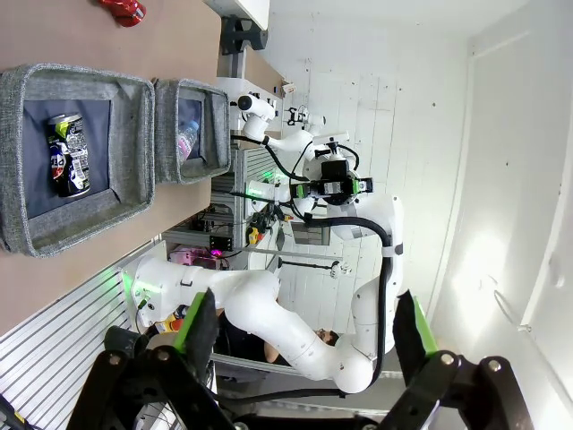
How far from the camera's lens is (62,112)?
364 millimetres

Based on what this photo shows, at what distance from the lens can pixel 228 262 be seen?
217.4 centimetres

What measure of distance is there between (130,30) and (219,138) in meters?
0.412

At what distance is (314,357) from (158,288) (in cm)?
45.4

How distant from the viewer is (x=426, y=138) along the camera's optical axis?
307.5 centimetres

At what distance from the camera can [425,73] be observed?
2.926m

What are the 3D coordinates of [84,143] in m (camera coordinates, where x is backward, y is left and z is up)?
(-0.385, 0.291, 0.107)

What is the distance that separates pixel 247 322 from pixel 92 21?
70.5 cm

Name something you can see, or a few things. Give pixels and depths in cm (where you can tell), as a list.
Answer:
- dark crushed can (67, 155): 36.0 cm
- red crushed can (124, 8)
- blue cap (193, 125): 74.2 cm

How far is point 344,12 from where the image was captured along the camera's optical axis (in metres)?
2.909

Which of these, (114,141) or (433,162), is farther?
(433,162)

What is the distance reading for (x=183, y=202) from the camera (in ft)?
2.675

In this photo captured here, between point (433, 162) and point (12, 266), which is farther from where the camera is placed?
point (433, 162)

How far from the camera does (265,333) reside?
766 mm

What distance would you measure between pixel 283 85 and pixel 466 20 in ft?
6.581

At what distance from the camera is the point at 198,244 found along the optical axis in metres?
2.022

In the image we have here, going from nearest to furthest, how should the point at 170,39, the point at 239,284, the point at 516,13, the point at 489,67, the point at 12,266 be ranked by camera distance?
the point at 12,266, the point at 170,39, the point at 239,284, the point at 516,13, the point at 489,67

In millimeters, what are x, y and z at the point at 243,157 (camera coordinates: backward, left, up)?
(-1831, 276, 357)
